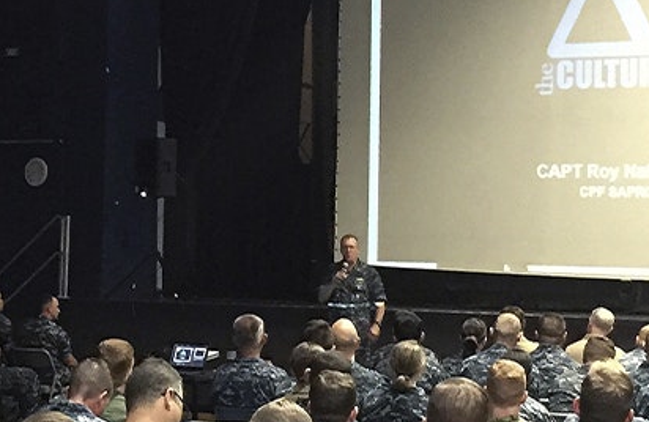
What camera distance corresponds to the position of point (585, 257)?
13045 millimetres

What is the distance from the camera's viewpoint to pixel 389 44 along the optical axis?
14.4 metres

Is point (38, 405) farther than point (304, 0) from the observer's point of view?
No

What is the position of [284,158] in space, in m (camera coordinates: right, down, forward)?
(-0.40, -0.53, 15.50)

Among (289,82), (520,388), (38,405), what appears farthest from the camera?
(289,82)

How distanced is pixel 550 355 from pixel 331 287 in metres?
4.39

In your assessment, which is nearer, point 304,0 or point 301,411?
point 301,411

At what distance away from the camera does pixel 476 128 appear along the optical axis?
45.3 ft

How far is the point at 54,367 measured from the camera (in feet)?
38.5

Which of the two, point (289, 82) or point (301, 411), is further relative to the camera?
point (289, 82)

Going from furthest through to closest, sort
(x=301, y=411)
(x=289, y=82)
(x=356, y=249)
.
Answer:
(x=289, y=82)
(x=356, y=249)
(x=301, y=411)

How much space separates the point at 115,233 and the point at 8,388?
4877 millimetres

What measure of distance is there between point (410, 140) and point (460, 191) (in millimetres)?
718

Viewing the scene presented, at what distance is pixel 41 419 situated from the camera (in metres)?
4.09

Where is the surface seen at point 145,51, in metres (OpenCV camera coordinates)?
(-1.85, -1.65, 16.11)

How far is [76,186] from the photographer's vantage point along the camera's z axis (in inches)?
620

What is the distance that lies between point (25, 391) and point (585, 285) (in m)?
4.95

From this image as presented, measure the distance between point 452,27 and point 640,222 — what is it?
8.35 feet

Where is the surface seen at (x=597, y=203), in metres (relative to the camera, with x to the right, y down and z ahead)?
(2.32, -0.06, 13.06)

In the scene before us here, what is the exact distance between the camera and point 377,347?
13002 millimetres

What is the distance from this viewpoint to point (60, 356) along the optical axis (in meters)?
12.6

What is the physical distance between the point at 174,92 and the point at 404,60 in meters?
2.85

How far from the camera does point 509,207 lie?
13577 mm
